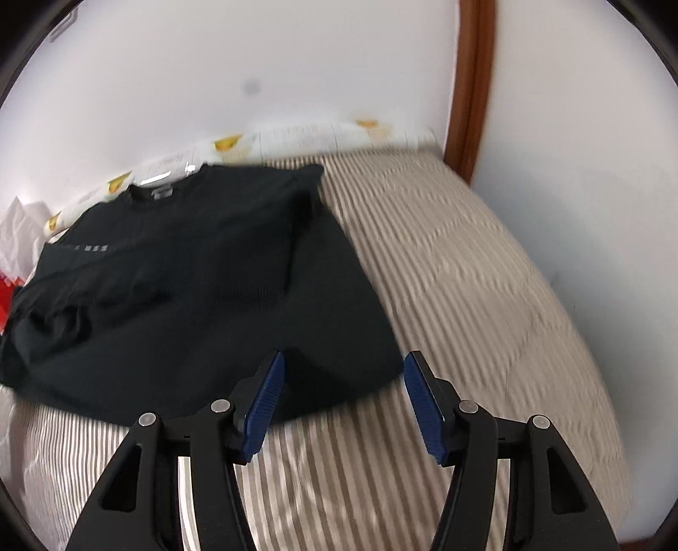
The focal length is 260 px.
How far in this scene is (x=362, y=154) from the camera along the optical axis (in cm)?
39.0

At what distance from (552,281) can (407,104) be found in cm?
38.9

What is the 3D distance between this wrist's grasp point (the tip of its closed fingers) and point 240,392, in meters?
0.061

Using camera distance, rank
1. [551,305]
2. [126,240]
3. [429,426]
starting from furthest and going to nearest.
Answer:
1. [126,240]
2. [551,305]
3. [429,426]

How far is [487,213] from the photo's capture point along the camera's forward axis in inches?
11.67

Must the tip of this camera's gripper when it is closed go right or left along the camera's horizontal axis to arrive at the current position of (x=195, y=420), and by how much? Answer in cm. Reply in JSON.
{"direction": "left", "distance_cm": 4.7}

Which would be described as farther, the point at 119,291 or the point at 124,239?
the point at 124,239

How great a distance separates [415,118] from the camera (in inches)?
16.25

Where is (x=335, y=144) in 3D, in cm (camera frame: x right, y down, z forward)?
(-1.8, -22.5, 37.5)

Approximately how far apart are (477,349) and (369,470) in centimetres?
11.6

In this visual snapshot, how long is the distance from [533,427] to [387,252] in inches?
7.73

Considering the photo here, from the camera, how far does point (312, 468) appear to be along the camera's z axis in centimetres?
12.6

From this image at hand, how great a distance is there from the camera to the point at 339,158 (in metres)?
0.378

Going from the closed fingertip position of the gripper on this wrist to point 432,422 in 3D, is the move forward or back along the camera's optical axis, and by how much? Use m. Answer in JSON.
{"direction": "back", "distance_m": 0.054}

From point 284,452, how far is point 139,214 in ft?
1.166

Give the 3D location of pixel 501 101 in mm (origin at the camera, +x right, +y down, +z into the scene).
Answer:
(261, -315, 307)

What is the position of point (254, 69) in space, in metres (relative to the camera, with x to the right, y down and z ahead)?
(-0.149, -0.349, 0.298)

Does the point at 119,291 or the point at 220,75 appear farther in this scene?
the point at 220,75

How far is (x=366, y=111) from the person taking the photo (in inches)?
15.49

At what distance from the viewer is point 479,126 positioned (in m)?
0.378

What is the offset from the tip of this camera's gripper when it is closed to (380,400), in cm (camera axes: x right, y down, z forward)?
(1.9, 3.4, 2.4)

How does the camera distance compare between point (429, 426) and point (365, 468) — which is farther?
point (365, 468)

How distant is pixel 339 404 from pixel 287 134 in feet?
1.309

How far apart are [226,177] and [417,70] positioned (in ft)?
1.228

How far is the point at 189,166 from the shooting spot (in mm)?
344

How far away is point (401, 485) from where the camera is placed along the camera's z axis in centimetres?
11.9

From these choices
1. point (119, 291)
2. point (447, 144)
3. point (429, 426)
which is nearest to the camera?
point (429, 426)
